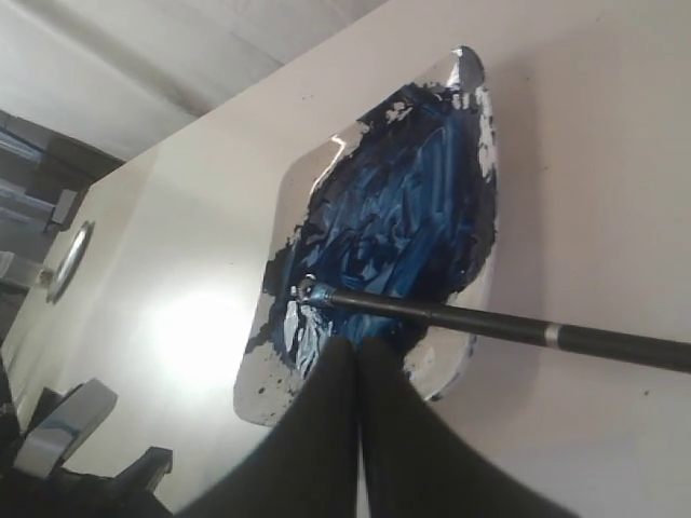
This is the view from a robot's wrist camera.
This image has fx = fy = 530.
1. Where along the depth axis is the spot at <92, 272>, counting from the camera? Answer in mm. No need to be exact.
1251 mm
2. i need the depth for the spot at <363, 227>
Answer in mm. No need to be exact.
384 mm
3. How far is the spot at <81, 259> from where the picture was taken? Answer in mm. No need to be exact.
1443 mm
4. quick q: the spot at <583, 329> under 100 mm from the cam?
No
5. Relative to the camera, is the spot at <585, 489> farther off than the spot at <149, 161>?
No
